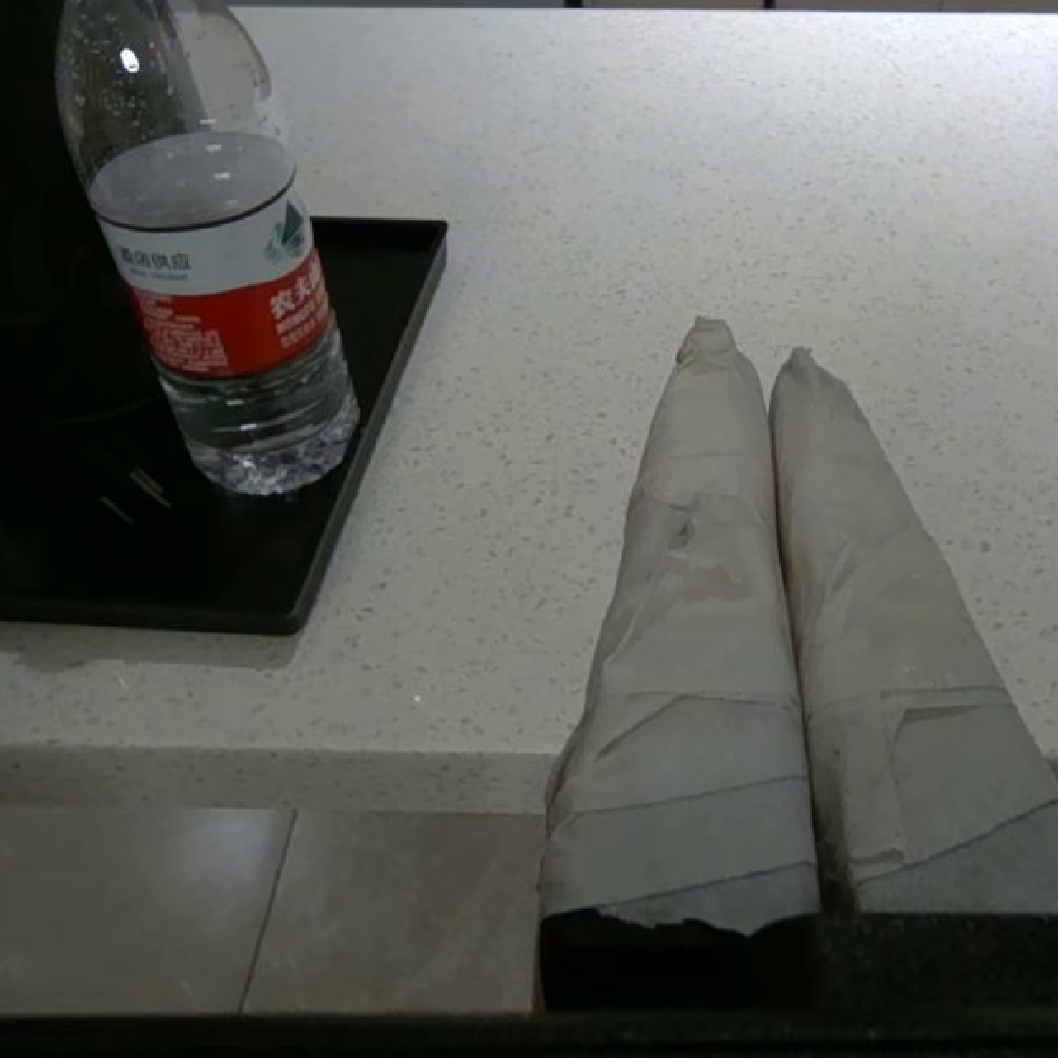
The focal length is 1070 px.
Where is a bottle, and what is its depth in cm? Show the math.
Pixel: (180, 152)
Endpoints: (92, 203), (288, 140)
Size in the image = √((288 − 92)² + (203 − 140)²) = 206 px
Physical size ≈ 6.2 cm
Depth = focal length × physical size / size in the image = 1070 × 6.2 / 206 = 32.2 cm
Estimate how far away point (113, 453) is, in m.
0.42
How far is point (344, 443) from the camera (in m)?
0.41
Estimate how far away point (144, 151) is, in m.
0.31
